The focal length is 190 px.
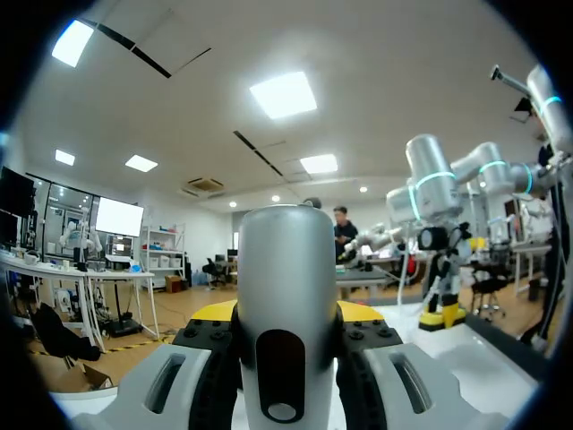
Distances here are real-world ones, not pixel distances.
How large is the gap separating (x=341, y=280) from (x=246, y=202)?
13.582 ft

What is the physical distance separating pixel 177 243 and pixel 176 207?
0.973 m

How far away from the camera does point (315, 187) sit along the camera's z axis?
4.422m

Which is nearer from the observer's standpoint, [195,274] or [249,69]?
[249,69]

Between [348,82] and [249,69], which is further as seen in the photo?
[348,82]

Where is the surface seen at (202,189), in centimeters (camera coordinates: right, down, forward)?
(-220.7, -80.1, 434.7)

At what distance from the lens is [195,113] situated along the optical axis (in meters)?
1.884

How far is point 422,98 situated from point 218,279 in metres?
5.716

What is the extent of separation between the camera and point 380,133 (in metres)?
2.422

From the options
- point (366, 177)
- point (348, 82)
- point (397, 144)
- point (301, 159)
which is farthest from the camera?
point (366, 177)

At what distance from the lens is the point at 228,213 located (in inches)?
240.41

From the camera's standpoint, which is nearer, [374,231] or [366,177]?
[374,231]

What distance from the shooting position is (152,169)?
303.1 cm

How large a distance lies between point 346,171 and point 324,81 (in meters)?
2.333

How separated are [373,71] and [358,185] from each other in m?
3.108

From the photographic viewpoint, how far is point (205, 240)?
5.208m

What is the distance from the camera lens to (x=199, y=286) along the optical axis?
4657 millimetres

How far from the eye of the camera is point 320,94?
1.782 metres

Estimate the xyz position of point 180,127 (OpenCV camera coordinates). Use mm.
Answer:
(-1541, -1308, 2080)

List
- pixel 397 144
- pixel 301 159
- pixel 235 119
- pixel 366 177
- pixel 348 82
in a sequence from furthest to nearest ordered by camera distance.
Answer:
pixel 366 177 > pixel 301 159 > pixel 397 144 > pixel 235 119 > pixel 348 82

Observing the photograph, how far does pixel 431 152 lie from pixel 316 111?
2.157m

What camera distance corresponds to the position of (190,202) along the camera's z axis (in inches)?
193.16

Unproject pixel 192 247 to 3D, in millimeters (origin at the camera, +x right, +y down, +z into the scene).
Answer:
(-2769, 734, 4773)
